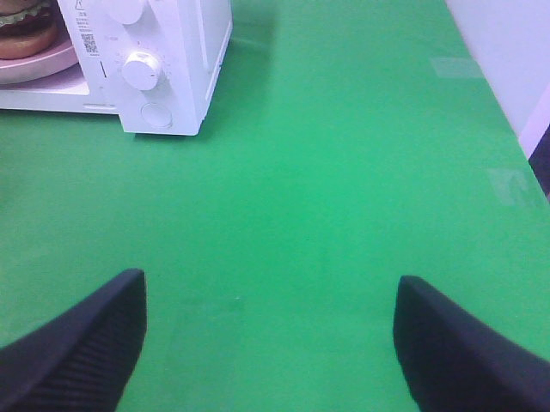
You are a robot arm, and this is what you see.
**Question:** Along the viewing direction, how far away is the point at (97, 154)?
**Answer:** 516 mm

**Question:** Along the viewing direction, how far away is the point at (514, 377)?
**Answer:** 72 mm

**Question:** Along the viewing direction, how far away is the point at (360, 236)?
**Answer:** 435 mm

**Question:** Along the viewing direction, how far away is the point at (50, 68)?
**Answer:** 499 mm

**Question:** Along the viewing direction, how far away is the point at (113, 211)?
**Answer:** 456 mm

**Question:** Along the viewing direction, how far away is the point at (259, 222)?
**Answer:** 446 mm

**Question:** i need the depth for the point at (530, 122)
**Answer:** 539 mm

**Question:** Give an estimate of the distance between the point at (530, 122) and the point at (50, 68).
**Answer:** 580 mm

